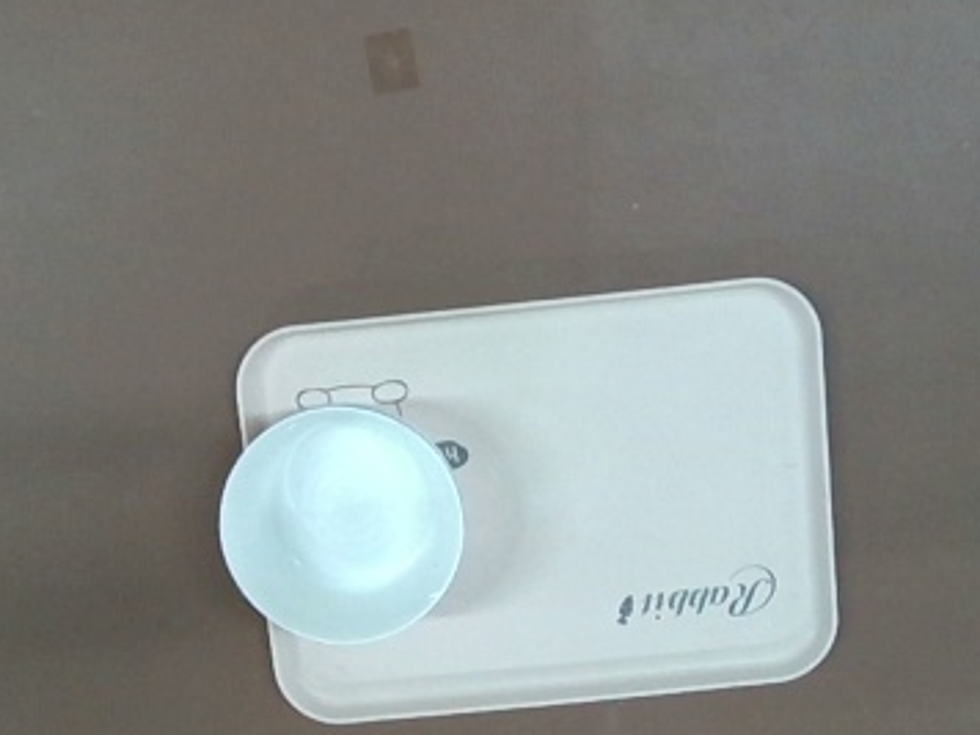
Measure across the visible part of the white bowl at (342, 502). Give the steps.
Physical size ≈ 11.9 cm
Edge pixels: (221, 525), (463, 525)
Apparent size = 463 − 221 = 242 px
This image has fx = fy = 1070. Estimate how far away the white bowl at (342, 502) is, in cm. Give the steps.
Distance from the camera = focal length × physical size ÷ apparent size = 1070 × 11.9 ÷ 242 = 52.6 cm
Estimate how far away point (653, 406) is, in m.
0.564
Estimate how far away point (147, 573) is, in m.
0.584
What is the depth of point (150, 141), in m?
0.552
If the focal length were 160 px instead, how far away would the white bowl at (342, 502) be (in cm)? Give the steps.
Distance from the camera = focal length × physical size ÷ apparent size = 160 × 11.9 ÷ 242 = 7.9 cm
